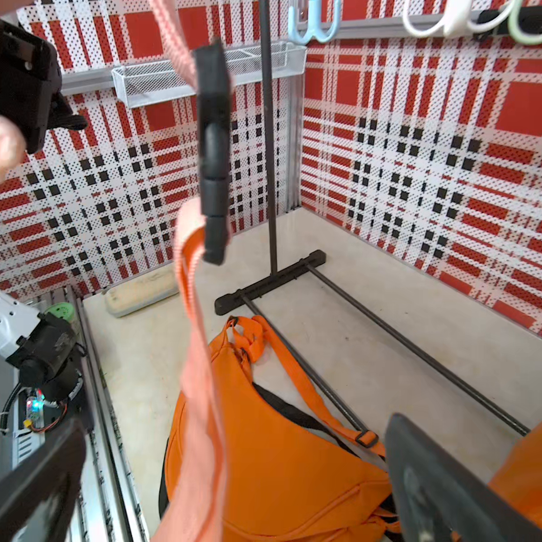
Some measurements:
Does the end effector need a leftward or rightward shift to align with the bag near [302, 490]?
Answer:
right
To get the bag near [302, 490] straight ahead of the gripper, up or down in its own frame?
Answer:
down
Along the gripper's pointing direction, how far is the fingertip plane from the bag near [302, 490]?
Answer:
0.160m
